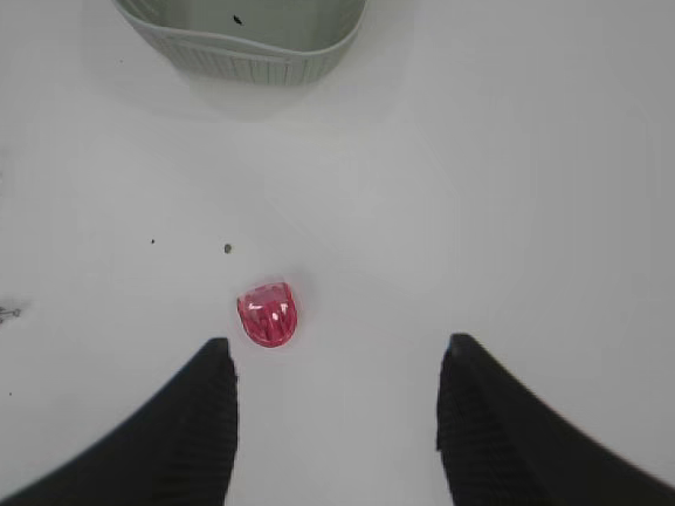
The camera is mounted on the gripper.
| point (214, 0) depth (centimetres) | 40.7 |
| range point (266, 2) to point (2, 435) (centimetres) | 34.0 |
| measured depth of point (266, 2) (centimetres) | 41.0 |
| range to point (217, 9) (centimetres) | 40.7 |
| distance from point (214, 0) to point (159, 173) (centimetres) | 13.1 |
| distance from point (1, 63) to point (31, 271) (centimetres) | 14.3 |
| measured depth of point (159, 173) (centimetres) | 39.7 |
